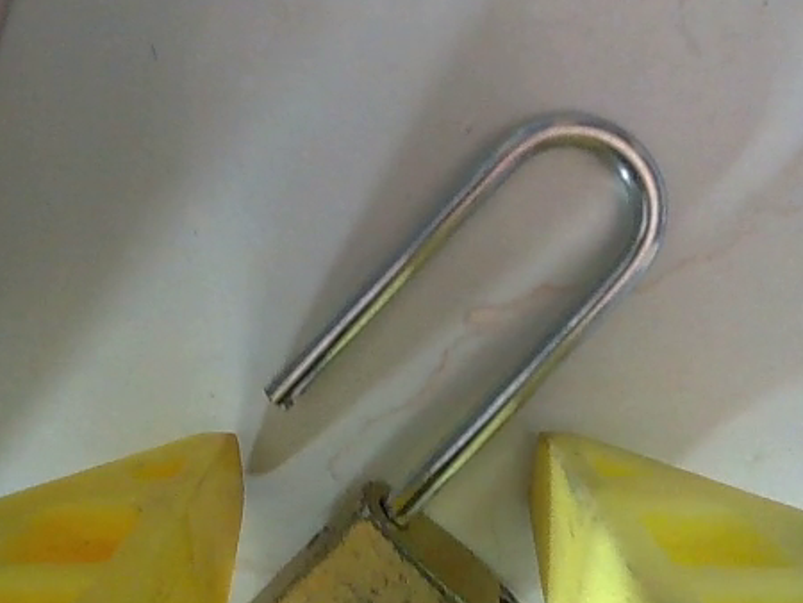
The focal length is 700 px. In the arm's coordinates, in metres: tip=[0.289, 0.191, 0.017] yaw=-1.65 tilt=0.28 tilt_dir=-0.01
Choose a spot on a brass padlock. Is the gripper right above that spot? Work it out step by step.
Brass padlock: pixel (373, 596)
Spot straight below the gripper: (388, 470)
Gap right in the picture ≈ -0.001 m
Gap up in the picture ≈ -0.011 m
Picture right, in the arm's axes = (cos(yaw), sin(yaw)) = (cos(-1.65), sin(-1.65)) = (-0.079, -0.997)
Picture up, in the arm's axes = (-sin(yaw), cos(yaw)) = (0.997, -0.079)
Move = gap right × picture right + gap up × picture up = -0.001 × (-0.079, -0.997) + (-0.011) × (0.997, -0.079) = (-0.011, 0.002) m
Target = tip + move = (0.289, 0.191) + (-0.011, 0.002) = (0.278, 0.193) m
Length of the move = √((-0.011)² + 0.002²) = 0.011 m
Lined up (within 0.02 m)? 0.011 < 0.02, so yes
